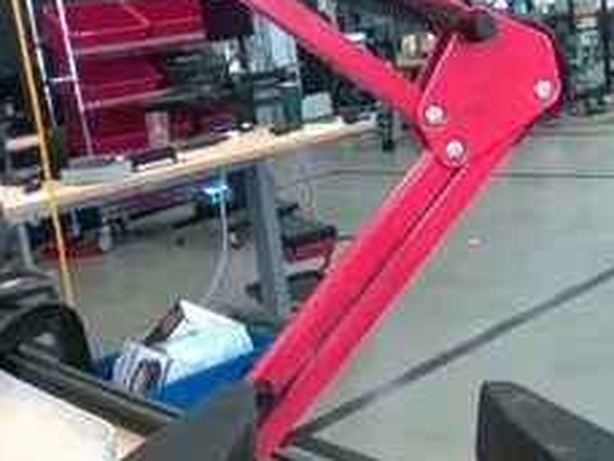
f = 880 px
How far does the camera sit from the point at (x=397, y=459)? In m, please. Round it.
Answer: About 2.29 m.
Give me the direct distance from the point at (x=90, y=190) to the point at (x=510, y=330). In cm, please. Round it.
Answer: It comes to 156 cm.
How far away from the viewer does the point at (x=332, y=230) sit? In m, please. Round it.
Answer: About 3.57 m from the camera.
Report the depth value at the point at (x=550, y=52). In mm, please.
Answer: About 304 mm from the camera.
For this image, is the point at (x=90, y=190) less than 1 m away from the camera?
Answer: No.
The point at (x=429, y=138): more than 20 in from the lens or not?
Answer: No.
